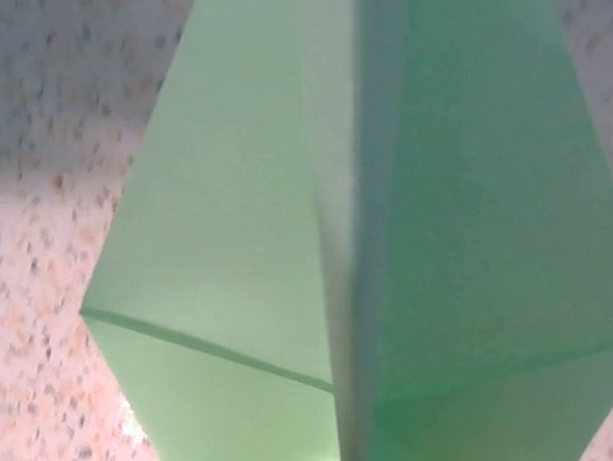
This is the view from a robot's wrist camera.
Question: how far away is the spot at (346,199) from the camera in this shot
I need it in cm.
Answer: 9.2cm from the camera.

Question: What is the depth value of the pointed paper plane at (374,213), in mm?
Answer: 92mm.

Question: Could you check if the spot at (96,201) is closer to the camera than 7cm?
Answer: Nope

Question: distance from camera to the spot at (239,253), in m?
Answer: Its depth is about 0.098m.

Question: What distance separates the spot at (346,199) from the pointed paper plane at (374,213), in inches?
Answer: About 0.2in apart.

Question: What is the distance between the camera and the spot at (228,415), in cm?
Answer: Roughly 10.4cm.

